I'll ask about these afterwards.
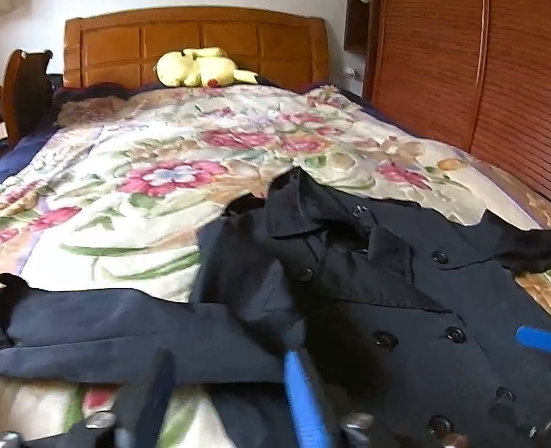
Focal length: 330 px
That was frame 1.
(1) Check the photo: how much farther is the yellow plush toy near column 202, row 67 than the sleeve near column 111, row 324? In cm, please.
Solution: 115.3 centimetres
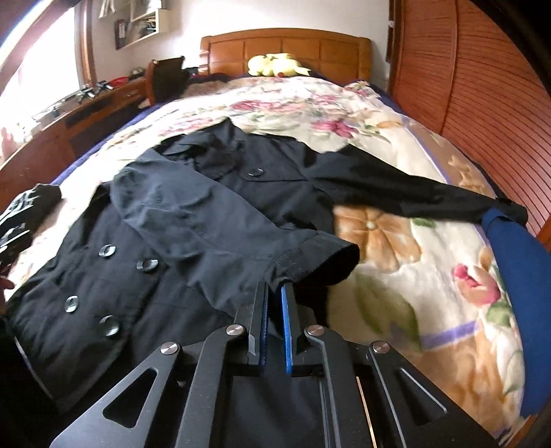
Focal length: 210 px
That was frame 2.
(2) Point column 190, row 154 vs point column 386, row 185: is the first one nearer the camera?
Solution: no
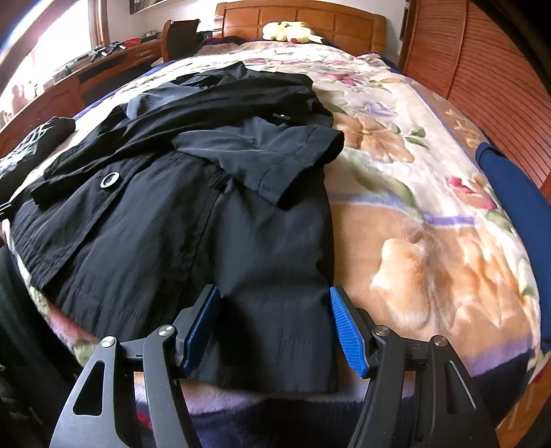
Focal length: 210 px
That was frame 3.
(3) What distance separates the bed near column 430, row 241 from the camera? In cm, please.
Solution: 15.9 centimetres
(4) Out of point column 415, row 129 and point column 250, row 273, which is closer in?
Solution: point column 250, row 273
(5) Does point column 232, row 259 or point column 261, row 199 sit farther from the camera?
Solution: point column 261, row 199
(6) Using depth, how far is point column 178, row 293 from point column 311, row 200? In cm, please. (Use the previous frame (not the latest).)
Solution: 21.7 centimetres
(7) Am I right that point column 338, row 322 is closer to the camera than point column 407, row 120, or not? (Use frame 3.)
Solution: yes
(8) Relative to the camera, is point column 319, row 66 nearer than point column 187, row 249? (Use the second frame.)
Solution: no
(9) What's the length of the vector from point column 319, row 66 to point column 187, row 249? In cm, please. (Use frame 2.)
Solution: 175.1 centimetres
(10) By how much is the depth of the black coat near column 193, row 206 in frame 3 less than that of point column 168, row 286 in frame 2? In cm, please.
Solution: 5.2 centimetres
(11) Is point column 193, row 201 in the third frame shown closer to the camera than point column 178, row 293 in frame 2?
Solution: yes
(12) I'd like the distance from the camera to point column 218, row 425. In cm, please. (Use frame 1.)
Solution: 19.4 centimetres
